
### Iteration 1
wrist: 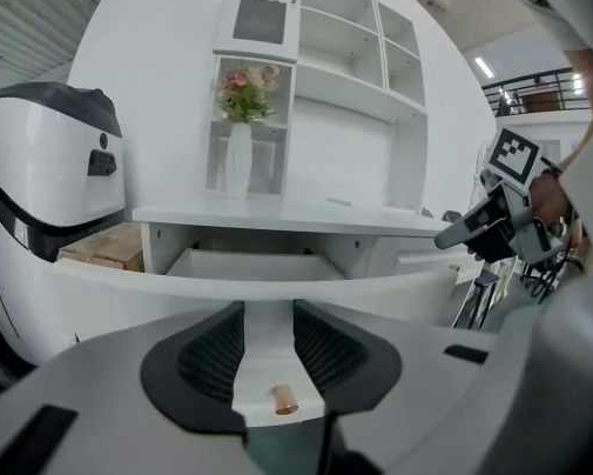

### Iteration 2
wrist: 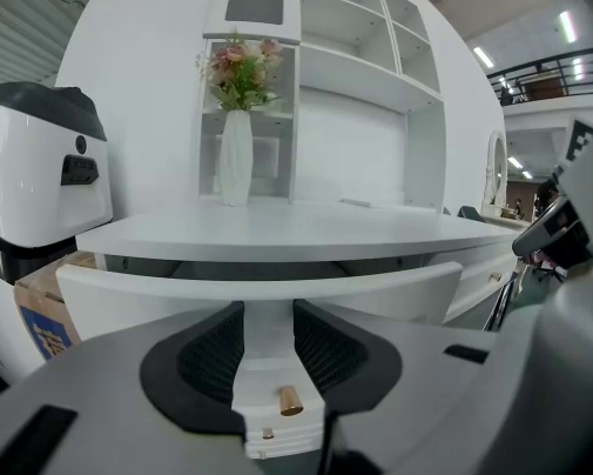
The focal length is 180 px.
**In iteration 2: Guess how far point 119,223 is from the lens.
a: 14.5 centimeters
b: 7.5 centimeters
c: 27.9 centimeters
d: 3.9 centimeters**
a

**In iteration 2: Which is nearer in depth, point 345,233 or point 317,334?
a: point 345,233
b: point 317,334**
b

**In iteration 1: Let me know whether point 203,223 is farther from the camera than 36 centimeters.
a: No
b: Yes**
a

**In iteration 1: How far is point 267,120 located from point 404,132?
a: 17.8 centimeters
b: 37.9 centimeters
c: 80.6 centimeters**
c

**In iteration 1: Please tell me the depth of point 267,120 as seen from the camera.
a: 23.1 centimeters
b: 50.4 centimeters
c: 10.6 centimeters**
b

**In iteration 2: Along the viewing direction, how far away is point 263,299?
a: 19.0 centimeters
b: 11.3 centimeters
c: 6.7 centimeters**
b

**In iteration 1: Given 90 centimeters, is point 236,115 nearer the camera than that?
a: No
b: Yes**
b

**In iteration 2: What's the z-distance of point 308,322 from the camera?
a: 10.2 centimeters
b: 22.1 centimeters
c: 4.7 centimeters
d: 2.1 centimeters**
a

